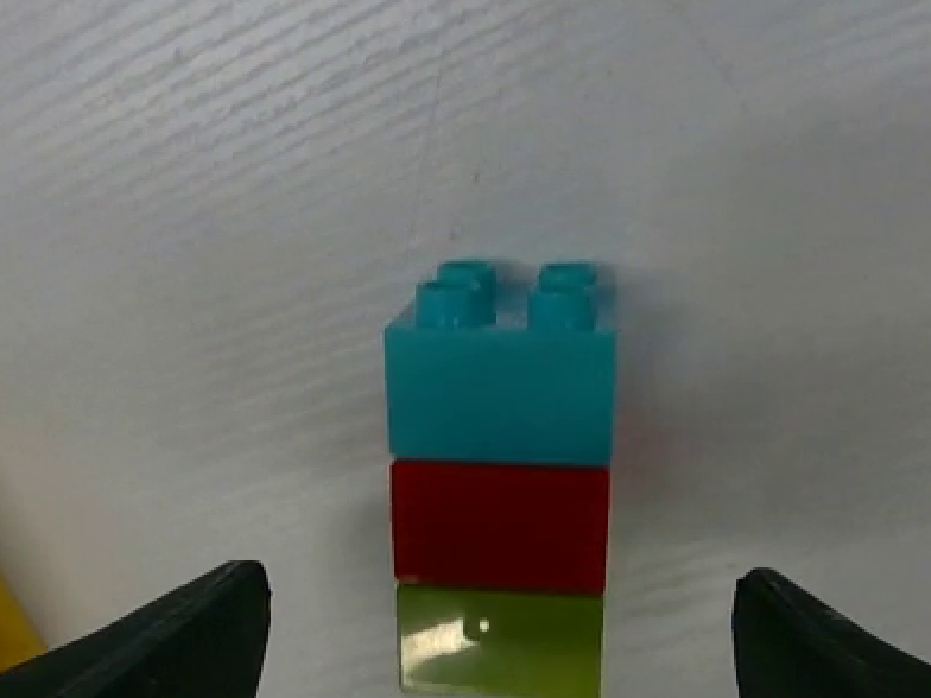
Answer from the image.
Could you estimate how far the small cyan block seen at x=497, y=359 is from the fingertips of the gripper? 4.1 centimeters.
